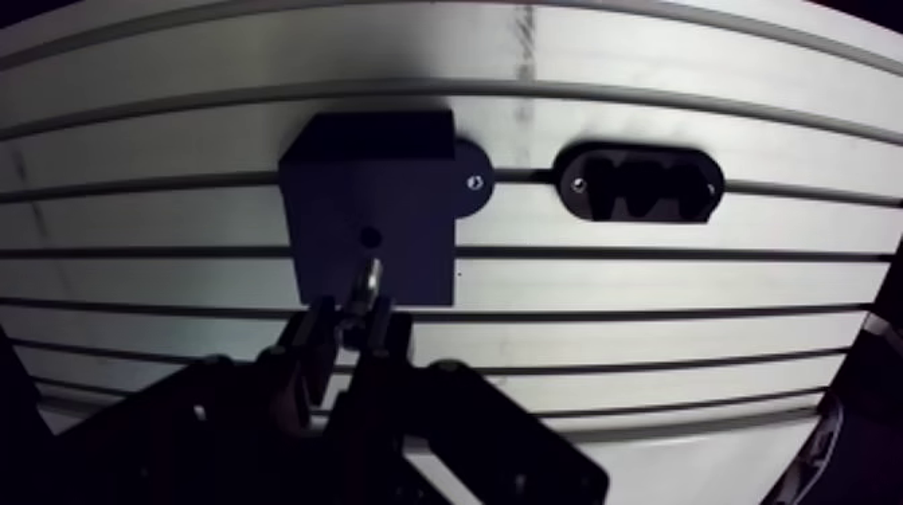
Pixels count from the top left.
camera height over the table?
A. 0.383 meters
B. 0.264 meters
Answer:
B.
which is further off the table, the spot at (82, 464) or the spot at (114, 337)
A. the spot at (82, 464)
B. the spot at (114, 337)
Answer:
A.
